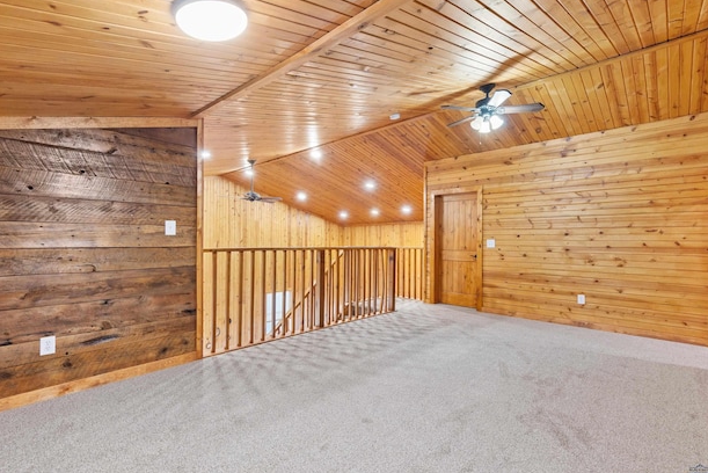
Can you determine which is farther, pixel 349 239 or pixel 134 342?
pixel 349 239

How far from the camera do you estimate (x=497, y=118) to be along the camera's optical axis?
11.9ft

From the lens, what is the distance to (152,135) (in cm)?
300

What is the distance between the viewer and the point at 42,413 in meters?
2.28

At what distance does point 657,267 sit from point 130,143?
5514 mm

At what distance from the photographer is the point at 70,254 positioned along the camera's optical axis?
2599 millimetres

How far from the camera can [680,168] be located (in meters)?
3.98

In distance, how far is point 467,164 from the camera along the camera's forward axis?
5644mm

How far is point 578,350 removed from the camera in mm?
3651

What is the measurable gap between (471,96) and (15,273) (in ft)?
13.8

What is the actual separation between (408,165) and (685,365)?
4368 mm

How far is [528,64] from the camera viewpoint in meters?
3.05

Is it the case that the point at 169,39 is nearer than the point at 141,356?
Yes

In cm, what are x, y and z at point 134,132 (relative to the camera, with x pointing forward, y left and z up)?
(291, 180, 85)

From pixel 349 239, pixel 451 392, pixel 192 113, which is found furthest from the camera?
pixel 349 239

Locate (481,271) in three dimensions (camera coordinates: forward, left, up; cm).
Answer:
(549, -194, -54)

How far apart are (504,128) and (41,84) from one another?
4.74 m

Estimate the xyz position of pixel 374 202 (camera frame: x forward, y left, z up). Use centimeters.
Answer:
(827, -48, 79)

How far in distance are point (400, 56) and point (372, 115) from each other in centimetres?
172

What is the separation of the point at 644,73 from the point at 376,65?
8.93ft

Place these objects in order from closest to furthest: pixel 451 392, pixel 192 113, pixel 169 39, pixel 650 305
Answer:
pixel 169 39 < pixel 451 392 < pixel 192 113 < pixel 650 305

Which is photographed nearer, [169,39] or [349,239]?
[169,39]

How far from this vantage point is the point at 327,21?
76.3 inches
